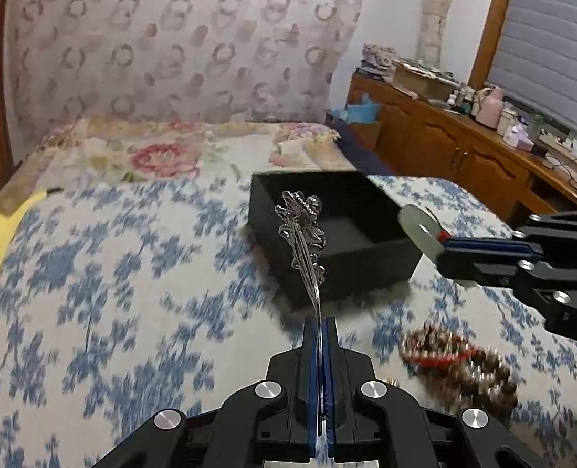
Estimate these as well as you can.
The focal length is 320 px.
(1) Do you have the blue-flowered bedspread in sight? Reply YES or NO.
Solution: YES
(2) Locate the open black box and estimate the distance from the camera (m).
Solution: (363, 276), 0.263 m
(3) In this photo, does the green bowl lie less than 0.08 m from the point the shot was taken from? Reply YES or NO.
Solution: green bowl not visible
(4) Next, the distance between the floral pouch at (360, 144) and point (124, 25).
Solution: not found
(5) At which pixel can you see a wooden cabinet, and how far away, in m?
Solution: (452, 140), 1.471 m
